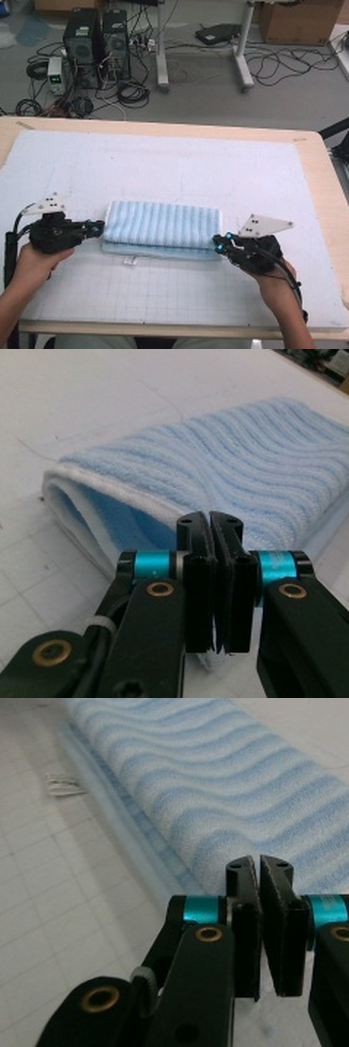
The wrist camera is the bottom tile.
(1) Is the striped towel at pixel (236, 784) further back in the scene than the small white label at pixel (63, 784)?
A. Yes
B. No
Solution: B
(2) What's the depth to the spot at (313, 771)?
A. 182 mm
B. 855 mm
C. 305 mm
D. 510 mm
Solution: A
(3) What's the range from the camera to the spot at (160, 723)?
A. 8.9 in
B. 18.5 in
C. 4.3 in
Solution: A
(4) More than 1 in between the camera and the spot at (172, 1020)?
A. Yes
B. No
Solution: A
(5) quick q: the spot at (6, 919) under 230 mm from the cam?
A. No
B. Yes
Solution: B
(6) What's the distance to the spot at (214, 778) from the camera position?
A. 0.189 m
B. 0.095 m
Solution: A
